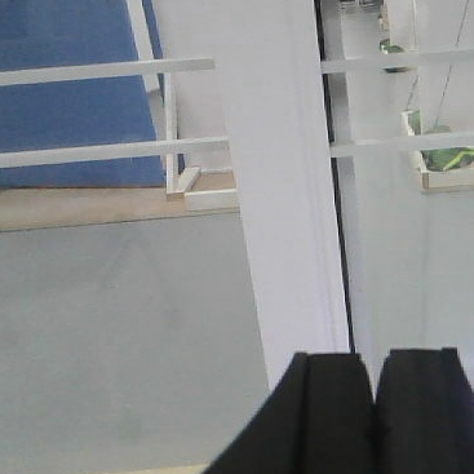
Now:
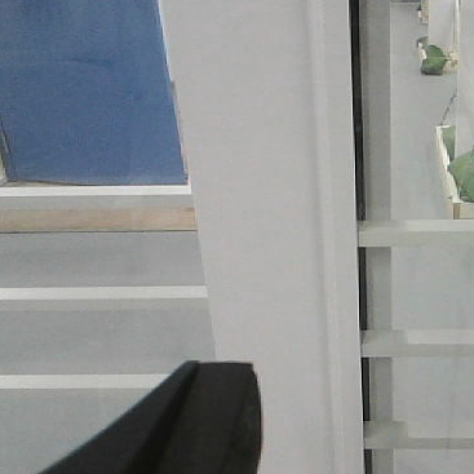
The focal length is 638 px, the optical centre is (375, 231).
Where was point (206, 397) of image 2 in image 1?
on the gripper
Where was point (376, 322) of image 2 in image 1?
[332, 51]
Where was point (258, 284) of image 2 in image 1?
[243, 3]
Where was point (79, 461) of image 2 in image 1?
on the gripper
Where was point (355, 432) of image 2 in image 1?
[321, 117]
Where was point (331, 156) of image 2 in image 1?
out of view
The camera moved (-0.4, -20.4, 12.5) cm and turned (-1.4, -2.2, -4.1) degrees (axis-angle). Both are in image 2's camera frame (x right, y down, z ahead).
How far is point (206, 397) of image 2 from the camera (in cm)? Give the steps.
In image 1: it moves with the camera, so can't triangulate
Depth by eye: about 9.9 cm
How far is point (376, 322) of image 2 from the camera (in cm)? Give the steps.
In image 1: (332, 51)
Lens distortion: small
Without the rotation = (332, 51) rotated by (1.4, 2.2, 4.1) degrees = (370, 33)
Parallax in y = 33 - 322 = -289 px
Pixels from centre = 33 - 231 = -198 px
Depth = (focal length * move down - pixels from centre * move ahead) / parallax = (638 * (-20.4) - (-198) * 12.5) / (-289) = (-13015.2 - (-2475)) / (-289) = -10540.2 / (-289) = 36.5 cm
